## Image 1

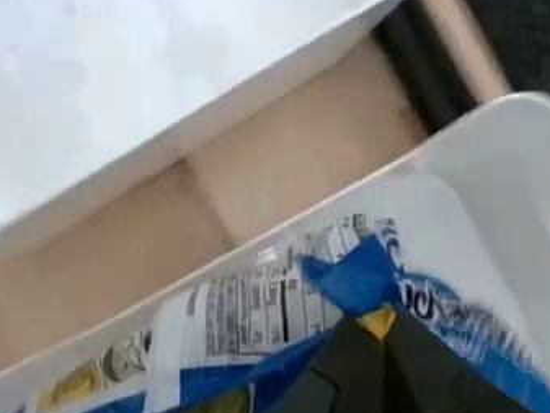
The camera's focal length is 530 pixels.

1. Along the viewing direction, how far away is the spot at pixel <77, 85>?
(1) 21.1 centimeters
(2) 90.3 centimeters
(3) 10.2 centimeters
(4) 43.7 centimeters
1
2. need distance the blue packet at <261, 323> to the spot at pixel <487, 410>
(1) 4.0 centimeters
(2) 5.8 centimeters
2
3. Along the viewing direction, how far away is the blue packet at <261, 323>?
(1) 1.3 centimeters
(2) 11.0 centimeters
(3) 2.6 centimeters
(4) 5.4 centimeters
2
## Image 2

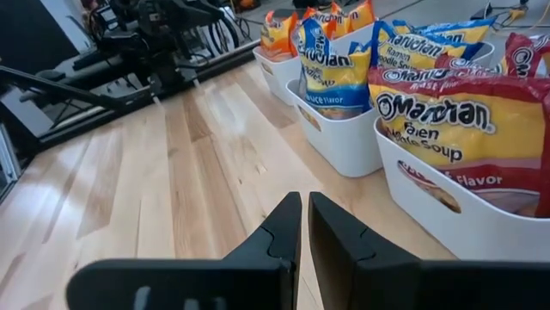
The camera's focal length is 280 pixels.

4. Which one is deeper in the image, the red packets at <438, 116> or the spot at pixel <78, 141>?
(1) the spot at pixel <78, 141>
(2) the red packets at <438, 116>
1
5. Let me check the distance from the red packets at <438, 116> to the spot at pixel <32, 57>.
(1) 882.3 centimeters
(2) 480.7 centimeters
2
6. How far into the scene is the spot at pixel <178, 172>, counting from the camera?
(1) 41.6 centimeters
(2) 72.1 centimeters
1
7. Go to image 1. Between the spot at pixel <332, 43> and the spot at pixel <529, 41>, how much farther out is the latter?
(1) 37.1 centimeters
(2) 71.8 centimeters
1
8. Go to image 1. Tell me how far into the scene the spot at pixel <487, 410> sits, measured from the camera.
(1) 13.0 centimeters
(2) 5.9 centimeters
2
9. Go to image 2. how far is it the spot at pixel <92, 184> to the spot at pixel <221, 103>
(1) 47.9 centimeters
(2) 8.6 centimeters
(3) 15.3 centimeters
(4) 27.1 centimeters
4
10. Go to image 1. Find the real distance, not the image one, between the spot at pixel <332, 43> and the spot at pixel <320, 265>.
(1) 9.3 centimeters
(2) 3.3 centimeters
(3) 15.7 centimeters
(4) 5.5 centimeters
1
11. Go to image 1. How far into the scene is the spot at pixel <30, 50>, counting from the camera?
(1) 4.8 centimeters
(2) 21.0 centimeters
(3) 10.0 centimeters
2
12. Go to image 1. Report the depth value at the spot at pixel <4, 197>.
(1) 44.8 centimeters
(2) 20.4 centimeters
2
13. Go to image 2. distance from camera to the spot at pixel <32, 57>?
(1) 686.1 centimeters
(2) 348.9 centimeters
2
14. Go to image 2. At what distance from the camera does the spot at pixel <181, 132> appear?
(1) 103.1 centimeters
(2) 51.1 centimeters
2
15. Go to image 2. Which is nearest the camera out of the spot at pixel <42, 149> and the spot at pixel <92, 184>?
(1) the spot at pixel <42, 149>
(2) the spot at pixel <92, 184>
2
